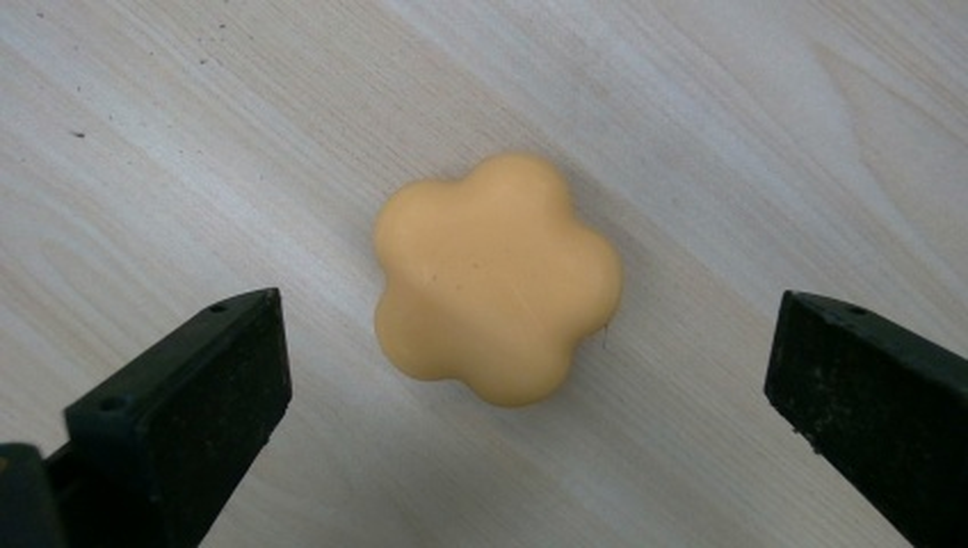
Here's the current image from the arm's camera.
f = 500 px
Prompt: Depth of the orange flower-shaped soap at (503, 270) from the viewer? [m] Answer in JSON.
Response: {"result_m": 0.118}

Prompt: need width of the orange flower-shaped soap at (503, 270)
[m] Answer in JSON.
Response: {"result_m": 0.057}

